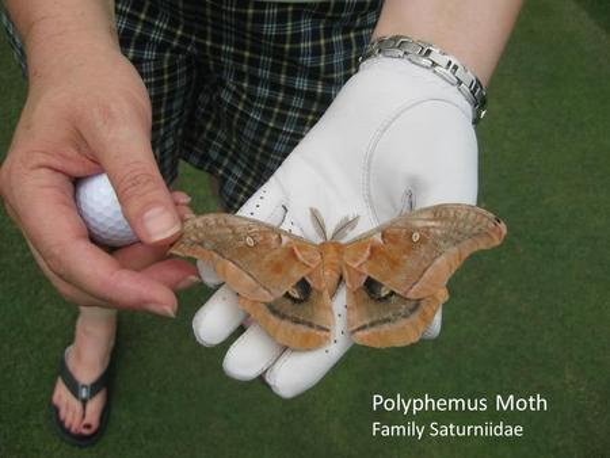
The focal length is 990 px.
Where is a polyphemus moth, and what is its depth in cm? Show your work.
Location: (363, 264)
Edge pixels: (171, 251), (499, 243)
Span in the image = sqrt((499 - 171)^2 + (251 - 243)^2) = 328 px
Physical span ≈ 14.1 cm
Depth = focal length * physical span / span in the image = 990 * 14.1 / 328 = 42.6 cm
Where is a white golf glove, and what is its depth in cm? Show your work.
Location: (344, 179)
Edge pixels: (231, 374), (437, 76)
Span in the image = sqrt((437 - 231)^2 + (374 - 76)^2) = 362 px
Physical span ≈ 17.3 cm
Depth = focal length * physical span / span in the image = 990 * 17.3 / 362 = 47.3 cm
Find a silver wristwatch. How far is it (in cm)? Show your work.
Location: (434, 65)
Edge pixels: (377, 38), (485, 95)
Span in the image = sqrt((485 - 377)^2 + (95 - 38)^2) = 122 px
Physical span ≈ 5.9 cm
Depth = focal length * physical span / span in the image = 990 * 5.9 / 122 = 47.9 cm
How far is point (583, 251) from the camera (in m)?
0.71
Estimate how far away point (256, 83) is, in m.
0.52
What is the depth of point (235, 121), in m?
0.54
